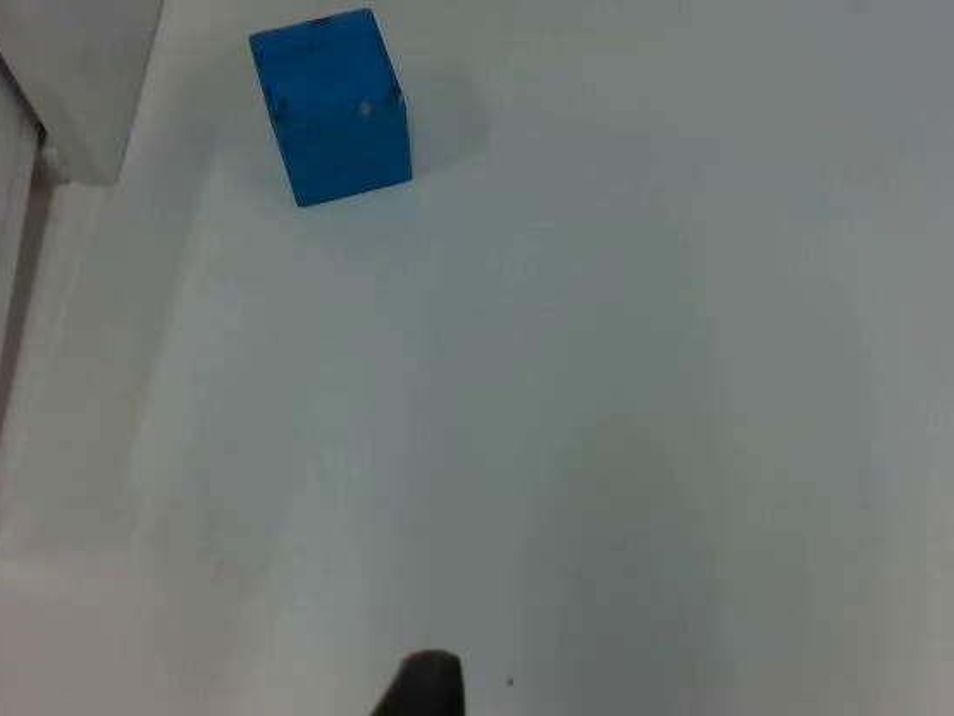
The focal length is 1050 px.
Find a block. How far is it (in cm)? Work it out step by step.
Position in the image: (331, 107)
Edge pixels: (272, 124), (400, 88)
Size in the image = sqrt((400 - 272)**2 + (124 - 88)**2) = 133 px
Actual size ~ 4.9 cm
Distance from the camera = focal length * actual size / size in the image = 1050 * 4.9 / 133 = 38.7 cm
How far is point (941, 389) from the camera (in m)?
0.401
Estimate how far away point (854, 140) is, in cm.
44.6
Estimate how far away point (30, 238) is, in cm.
41.7
